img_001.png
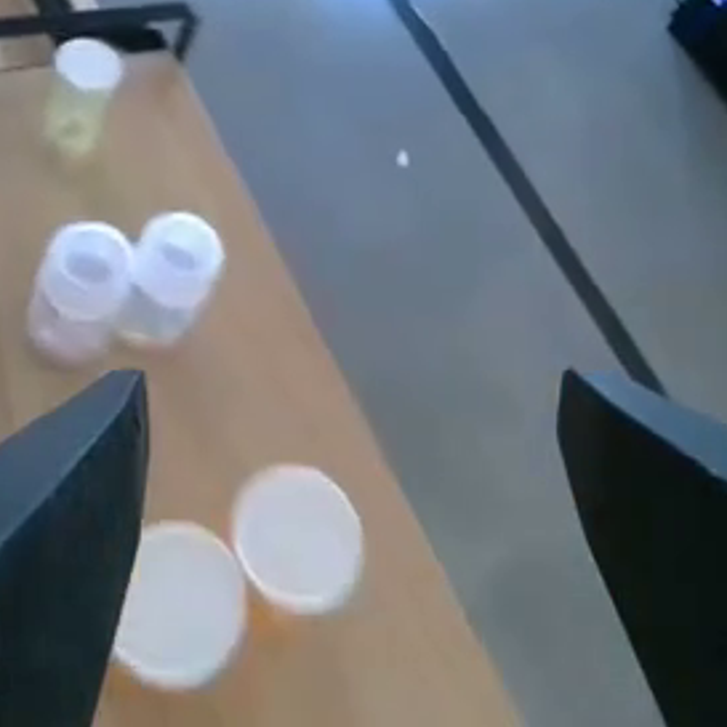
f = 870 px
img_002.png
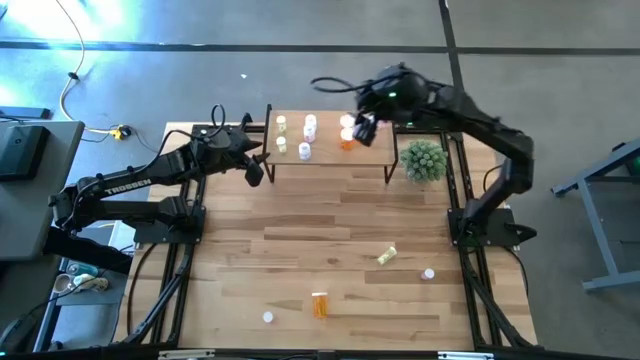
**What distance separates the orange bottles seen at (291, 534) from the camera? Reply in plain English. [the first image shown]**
Looking through the camera, the orange bottles seen at (291, 534) is about 0.279 meters away.

